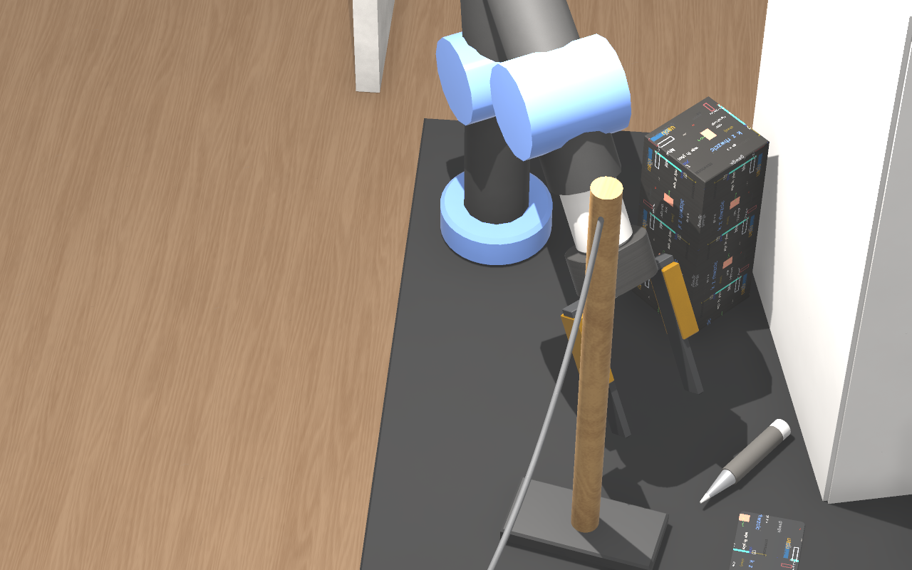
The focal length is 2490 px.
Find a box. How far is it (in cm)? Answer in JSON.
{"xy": [704, 204], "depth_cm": 207.7}
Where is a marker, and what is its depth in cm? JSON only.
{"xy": [749, 457], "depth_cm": 208.8}
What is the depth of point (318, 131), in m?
3.288
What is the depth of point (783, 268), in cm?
213.2
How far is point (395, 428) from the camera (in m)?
2.130
